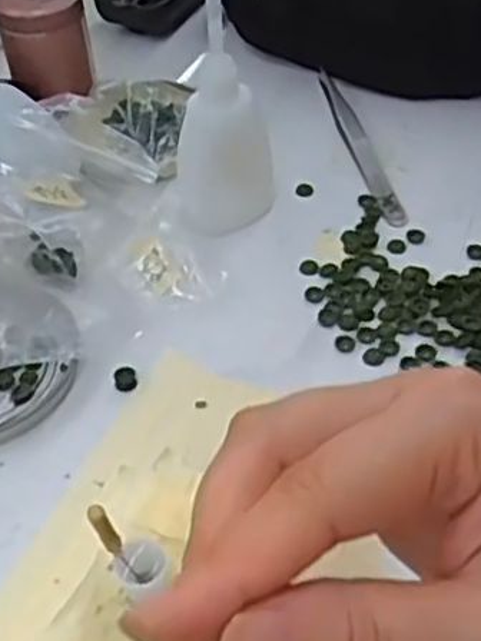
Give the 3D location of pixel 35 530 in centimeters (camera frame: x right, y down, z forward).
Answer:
(-6.8, 6.9, 30.2)

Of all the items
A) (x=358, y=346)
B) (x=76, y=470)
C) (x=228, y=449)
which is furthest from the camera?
(x=358, y=346)

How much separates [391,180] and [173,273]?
12.0 cm

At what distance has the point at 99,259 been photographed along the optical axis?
1.266ft

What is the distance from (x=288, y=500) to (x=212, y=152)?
22.9 cm

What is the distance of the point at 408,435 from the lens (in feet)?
0.61

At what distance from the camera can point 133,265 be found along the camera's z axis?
1.268ft

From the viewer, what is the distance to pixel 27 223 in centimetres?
35.0

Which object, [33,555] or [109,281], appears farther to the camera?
[109,281]

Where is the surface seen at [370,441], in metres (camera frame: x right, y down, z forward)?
(0.027, 0.025, 0.189)

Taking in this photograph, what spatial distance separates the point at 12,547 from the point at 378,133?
10.49 inches

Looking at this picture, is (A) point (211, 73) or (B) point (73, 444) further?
(A) point (211, 73)

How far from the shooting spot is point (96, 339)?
1.157ft

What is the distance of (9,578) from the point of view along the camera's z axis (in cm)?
29.2

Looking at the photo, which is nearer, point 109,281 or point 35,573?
point 35,573

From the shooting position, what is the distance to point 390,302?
0.36 m

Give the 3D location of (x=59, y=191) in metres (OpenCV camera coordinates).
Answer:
(-0.079, -0.057, 0.385)

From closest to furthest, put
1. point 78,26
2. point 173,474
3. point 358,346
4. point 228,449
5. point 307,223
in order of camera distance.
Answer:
point 228,449 → point 173,474 → point 358,346 → point 307,223 → point 78,26

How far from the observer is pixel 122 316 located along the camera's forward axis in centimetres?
35.8

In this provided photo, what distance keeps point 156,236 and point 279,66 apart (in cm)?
16.4

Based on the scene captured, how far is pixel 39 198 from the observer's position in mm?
377

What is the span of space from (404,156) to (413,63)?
0.06 meters

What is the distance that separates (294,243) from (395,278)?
51mm
